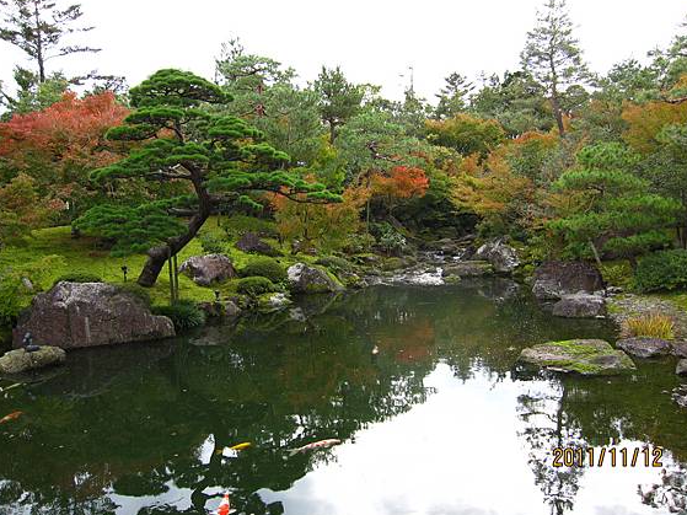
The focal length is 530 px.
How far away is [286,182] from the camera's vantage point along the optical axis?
1197 cm

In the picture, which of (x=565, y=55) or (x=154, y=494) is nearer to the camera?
(x=154, y=494)

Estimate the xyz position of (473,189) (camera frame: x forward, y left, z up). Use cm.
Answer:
(2671, -658, 342)

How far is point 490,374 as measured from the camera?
9272 millimetres

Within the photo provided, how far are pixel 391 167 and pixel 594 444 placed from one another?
1958 cm

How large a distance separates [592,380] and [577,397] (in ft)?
2.65

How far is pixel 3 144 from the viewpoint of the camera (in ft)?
45.9

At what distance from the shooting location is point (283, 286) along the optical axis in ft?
55.9

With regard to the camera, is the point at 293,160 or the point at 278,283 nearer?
the point at 278,283

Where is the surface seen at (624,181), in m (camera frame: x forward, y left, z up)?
(13.97, -7.43, 2.01)

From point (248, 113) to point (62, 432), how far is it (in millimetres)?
15467

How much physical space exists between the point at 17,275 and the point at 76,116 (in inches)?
224

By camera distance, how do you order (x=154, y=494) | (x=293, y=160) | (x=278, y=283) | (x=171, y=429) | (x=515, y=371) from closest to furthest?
(x=154, y=494) < (x=171, y=429) < (x=515, y=371) < (x=278, y=283) < (x=293, y=160)

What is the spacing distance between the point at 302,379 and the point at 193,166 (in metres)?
5.93

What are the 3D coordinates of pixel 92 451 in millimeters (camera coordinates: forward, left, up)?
(6584, 3131, -2425)

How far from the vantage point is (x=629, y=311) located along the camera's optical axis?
12.8m

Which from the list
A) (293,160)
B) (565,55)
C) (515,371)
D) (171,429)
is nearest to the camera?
(171,429)

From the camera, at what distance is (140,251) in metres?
11.8

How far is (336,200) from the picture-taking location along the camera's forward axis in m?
12.9

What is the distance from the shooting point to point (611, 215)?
14245 millimetres

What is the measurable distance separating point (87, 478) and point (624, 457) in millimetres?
6015

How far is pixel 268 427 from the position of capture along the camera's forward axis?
286 inches
